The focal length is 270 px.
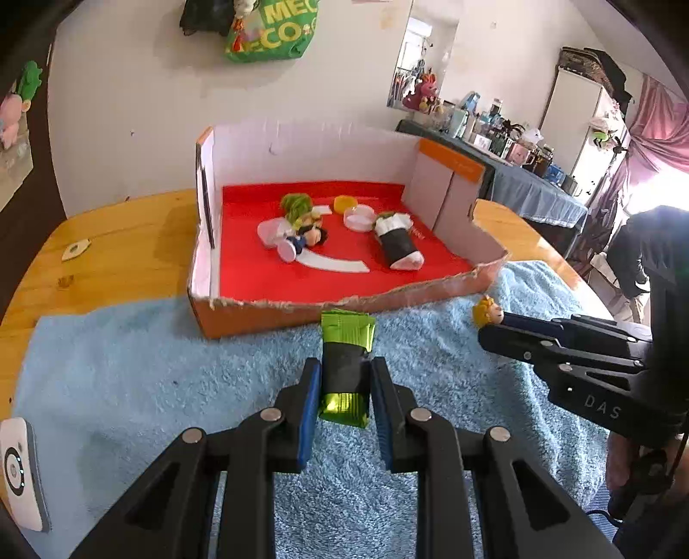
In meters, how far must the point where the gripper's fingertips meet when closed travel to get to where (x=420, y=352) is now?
0.08

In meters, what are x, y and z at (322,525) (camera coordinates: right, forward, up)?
(-0.013, 0.101, -0.120)

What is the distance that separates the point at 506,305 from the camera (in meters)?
0.24

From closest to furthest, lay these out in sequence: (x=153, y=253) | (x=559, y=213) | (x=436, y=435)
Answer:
(x=436, y=435)
(x=153, y=253)
(x=559, y=213)

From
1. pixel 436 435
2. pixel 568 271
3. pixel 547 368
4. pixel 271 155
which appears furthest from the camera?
pixel 568 271

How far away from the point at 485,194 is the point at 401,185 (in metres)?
0.62

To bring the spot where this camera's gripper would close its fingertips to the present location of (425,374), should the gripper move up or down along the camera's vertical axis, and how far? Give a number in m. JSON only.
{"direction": "down", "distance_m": 0.020}

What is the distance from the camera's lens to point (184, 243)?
0.25 m

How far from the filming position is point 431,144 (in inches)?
11.51

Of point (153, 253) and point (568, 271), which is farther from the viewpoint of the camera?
point (568, 271)

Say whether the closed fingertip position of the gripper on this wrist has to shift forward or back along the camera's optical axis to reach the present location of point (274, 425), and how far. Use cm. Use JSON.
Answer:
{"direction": "back", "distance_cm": 5.8}

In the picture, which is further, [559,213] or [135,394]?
[559,213]

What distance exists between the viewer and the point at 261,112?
0.90 meters

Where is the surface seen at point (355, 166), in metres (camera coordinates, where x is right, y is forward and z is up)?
(0.012, 0.315, 0.173)

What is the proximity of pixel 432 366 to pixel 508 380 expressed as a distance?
7.1 cm

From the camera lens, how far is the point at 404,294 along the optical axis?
0.18 m

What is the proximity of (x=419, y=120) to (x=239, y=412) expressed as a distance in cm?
142.1

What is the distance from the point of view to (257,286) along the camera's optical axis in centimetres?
20.8

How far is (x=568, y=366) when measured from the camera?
8.7cm

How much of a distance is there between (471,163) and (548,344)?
0.22 m

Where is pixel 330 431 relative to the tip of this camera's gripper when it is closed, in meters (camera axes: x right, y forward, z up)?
(-0.009, 0.011, -0.043)

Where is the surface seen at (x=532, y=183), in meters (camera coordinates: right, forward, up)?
(0.758, 0.806, 0.471)

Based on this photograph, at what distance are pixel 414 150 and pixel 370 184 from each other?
0.08 metres

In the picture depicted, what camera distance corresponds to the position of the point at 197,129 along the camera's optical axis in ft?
2.75

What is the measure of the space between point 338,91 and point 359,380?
1280 mm

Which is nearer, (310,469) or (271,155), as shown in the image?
(310,469)

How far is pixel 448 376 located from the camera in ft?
0.59
